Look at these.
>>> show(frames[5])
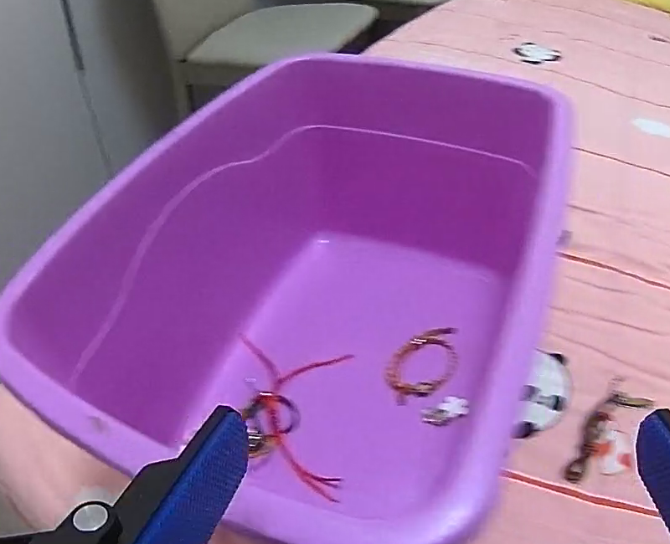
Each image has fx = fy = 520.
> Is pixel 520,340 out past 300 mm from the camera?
no
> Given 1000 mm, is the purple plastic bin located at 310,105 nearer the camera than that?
yes
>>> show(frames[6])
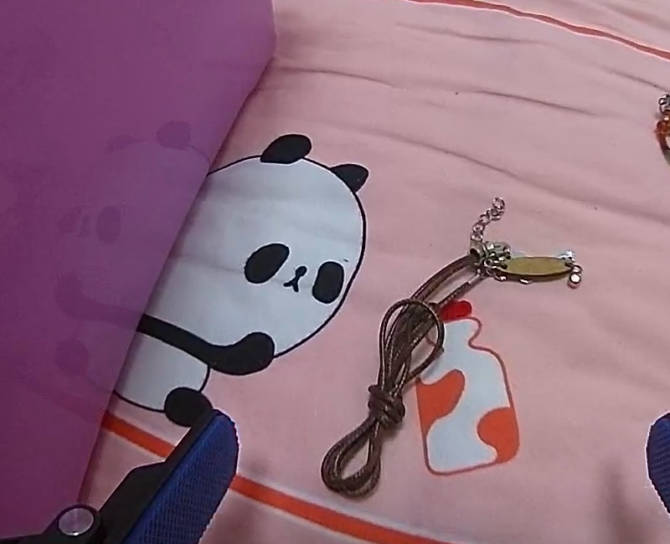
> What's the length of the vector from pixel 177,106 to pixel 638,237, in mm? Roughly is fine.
168 mm
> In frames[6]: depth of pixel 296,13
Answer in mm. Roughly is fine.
253 mm
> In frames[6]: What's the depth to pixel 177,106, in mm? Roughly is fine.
164 mm
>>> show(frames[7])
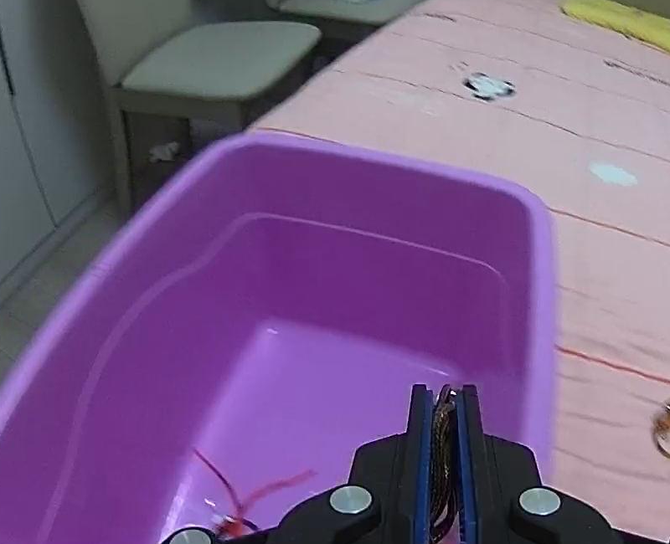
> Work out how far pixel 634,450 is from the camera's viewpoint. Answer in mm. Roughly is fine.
367 mm
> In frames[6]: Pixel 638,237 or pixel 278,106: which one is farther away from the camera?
pixel 278,106
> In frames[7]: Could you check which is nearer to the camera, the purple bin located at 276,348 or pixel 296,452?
pixel 296,452
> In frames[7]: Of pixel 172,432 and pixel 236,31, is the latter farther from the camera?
yes
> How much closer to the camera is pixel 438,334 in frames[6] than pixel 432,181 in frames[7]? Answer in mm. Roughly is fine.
196 mm
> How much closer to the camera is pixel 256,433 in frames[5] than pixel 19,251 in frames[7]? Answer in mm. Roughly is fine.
796 mm
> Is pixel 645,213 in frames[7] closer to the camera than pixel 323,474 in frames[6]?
no
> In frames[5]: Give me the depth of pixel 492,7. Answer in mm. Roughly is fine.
1086 mm
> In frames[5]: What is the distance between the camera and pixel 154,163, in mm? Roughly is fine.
308 mm
